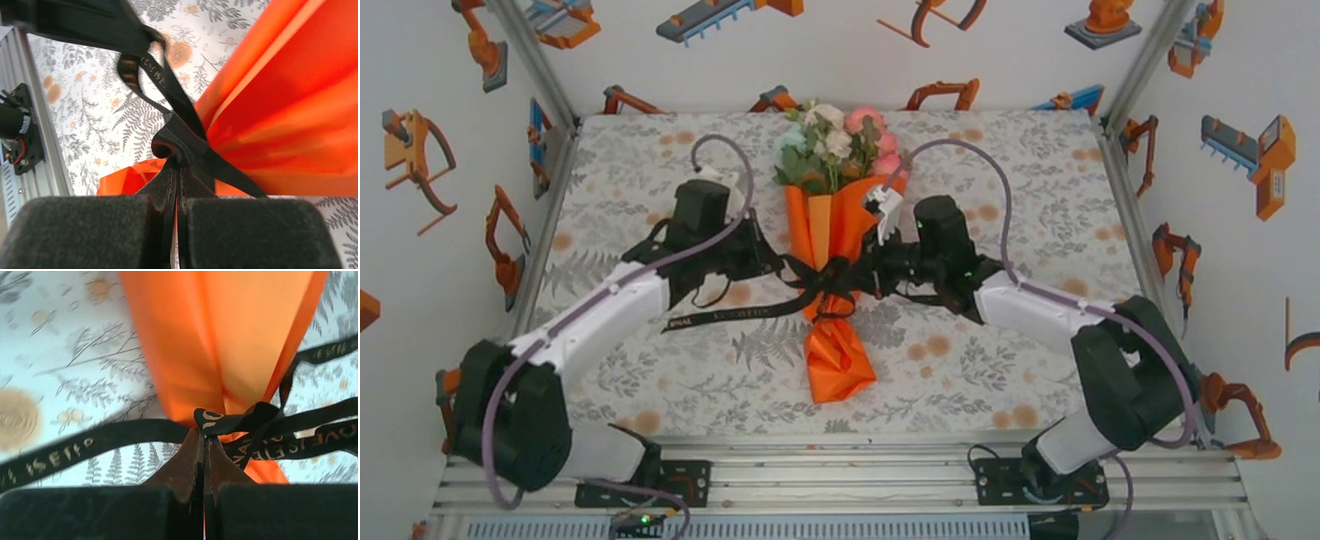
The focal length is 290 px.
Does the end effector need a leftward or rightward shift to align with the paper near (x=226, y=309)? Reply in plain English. To grasp the paper near (x=226, y=309), the jaws have to slide right.
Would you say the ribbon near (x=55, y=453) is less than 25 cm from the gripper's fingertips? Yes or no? Yes
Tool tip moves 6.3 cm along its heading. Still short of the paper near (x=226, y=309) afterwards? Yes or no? Yes
